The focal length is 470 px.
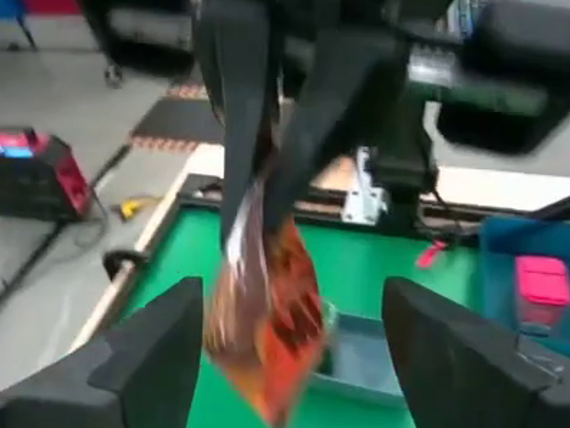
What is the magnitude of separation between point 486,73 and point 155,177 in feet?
7.352

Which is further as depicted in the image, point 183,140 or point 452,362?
point 183,140

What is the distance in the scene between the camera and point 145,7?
180mm

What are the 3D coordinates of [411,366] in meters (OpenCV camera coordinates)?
(0.025, 0.030, 0.093)

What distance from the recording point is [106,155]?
8.071 ft

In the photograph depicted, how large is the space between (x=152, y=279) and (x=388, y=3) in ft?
2.025

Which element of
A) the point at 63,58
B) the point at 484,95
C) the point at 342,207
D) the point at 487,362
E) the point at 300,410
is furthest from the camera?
the point at 63,58

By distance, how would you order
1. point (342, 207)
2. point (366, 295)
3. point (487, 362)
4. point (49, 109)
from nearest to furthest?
1. point (487, 362)
2. point (366, 295)
3. point (342, 207)
4. point (49, 109)

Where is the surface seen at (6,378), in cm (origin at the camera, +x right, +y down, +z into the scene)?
(-97.0, 57.3, 154.5)

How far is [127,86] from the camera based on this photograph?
117.47 inches

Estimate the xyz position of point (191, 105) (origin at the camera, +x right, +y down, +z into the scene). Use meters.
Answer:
(-0.557, -0.644, 2.738)

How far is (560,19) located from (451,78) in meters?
0.035

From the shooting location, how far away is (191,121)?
260.8 cm

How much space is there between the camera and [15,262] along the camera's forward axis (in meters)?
1.946

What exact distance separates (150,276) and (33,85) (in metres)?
3.054

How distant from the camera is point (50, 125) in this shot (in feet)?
8.992

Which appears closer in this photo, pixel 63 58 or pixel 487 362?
pixel 487 362

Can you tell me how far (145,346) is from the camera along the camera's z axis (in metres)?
0.069

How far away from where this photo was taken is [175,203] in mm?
806

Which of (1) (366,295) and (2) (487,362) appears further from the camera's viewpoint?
(1) (366,295)

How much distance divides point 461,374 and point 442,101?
139 millimetres

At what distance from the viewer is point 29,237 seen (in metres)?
2.044
